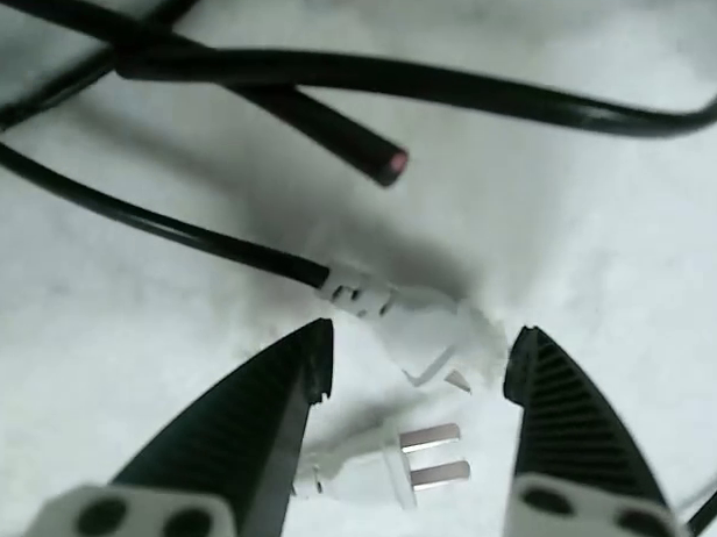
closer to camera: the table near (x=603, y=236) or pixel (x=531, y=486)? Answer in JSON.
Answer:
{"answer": "pixel (x=531, y=486)"}
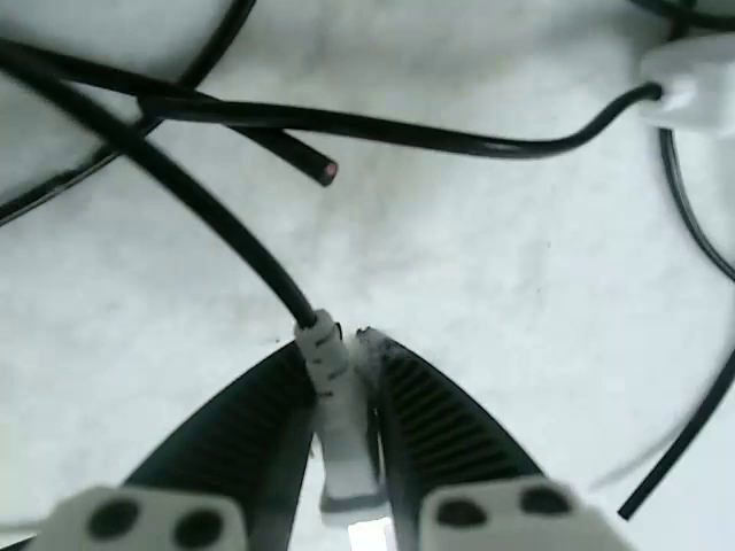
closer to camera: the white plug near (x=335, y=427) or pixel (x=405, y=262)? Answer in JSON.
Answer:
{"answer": "white plug near (x=335, y=427)"}
